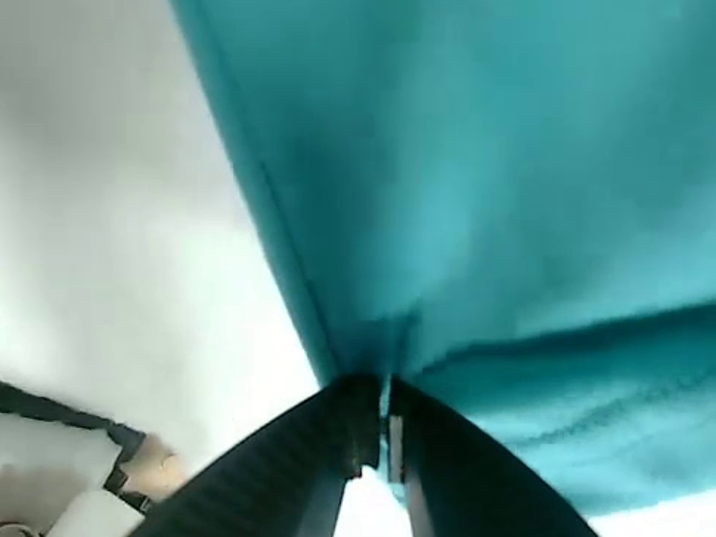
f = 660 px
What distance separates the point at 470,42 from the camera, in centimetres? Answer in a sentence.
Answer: The z-distance from the camera to the point at 470,42 is 12 centimetres.
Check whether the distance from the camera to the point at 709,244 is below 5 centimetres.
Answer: no
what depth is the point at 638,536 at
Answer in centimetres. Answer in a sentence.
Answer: Seen from the camera, the point at 638,536 lies at a depth of 18 centimetres.
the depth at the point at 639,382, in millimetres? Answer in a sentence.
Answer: The point at 639,382 has a depth from the camera of 146 millimetres.
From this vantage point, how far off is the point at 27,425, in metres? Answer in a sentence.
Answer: The point at 27,425 is at a depth of 0.22 metres.
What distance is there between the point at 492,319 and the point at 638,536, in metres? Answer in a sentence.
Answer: The segment joining the point at 492,319 and the point at 638,536 has a length of 0.08 metres.
